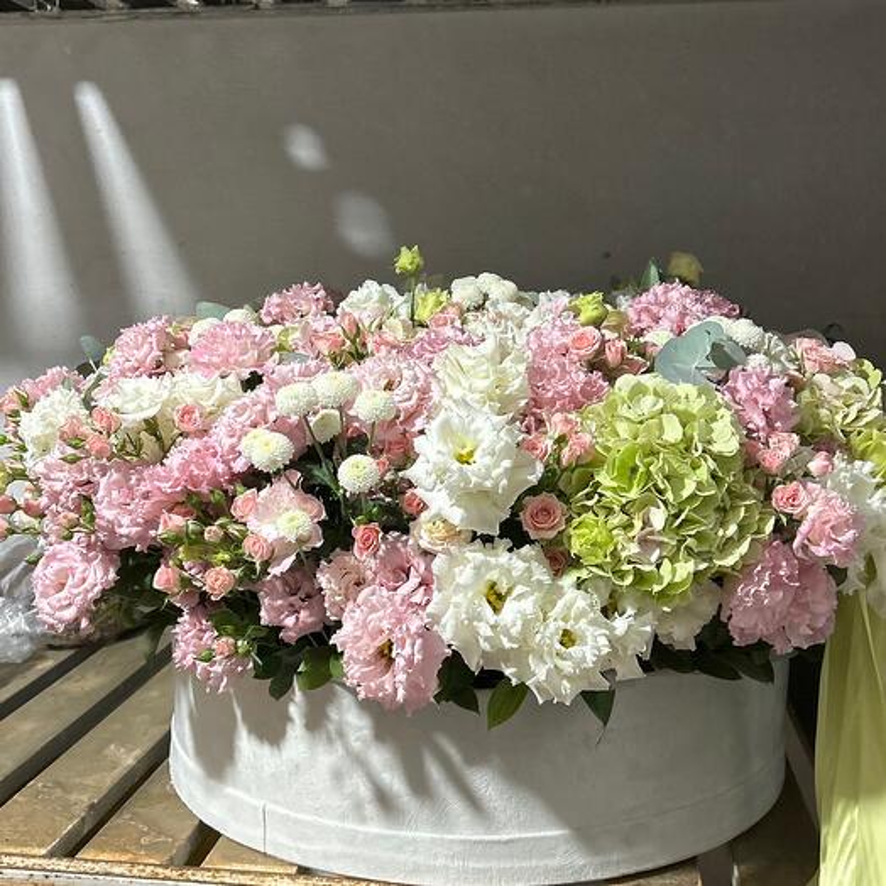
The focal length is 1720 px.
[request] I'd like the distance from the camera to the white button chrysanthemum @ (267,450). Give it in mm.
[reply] 1104 mm.
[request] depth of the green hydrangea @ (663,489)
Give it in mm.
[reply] 1086 mm.
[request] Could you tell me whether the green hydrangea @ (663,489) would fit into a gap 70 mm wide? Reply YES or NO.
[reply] NO.
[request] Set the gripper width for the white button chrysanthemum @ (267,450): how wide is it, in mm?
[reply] 34 mm.
